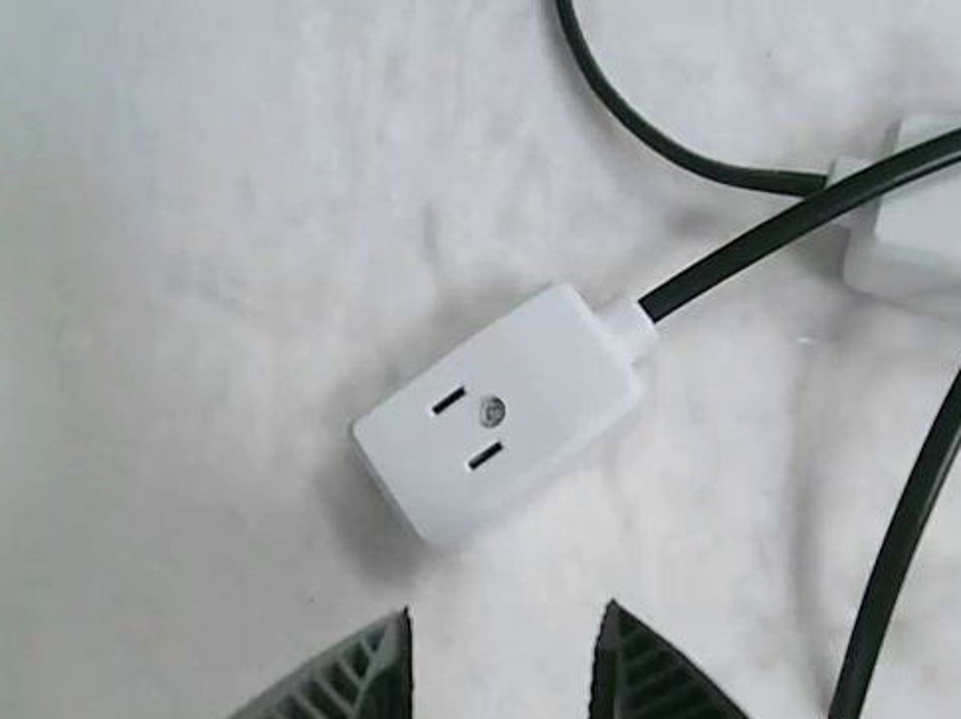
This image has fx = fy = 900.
1. Actual length of the two-outlet socket block located at (510,407), please.
Approximately 4.9 cm
2. Do you know how wide the two-outlet socket block located at (510,407) is?
Approximately 2.5 cm
